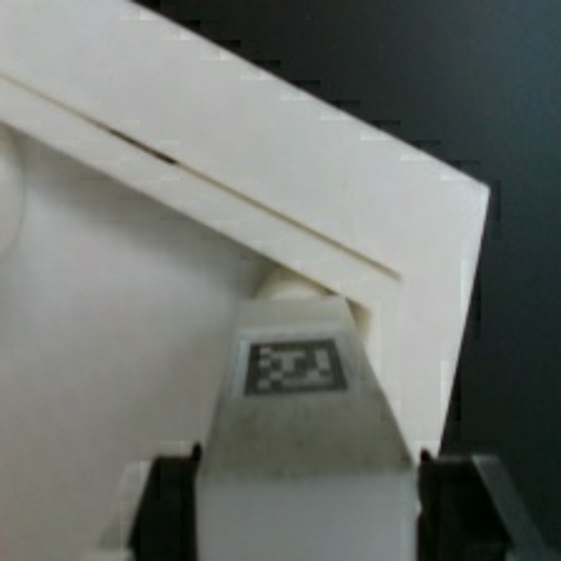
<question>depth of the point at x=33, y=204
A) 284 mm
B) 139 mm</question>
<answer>B</answer>
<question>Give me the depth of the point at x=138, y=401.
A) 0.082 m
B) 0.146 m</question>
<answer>B</answer>
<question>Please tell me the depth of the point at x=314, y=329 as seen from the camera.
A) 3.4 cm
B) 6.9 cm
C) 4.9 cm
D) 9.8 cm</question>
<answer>D</answer>
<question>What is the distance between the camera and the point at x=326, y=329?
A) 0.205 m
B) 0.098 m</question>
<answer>B</answer>
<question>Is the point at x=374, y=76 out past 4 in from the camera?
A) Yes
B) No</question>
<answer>A</answer>
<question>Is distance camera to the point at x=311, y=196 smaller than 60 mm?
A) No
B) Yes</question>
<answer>A</answer>
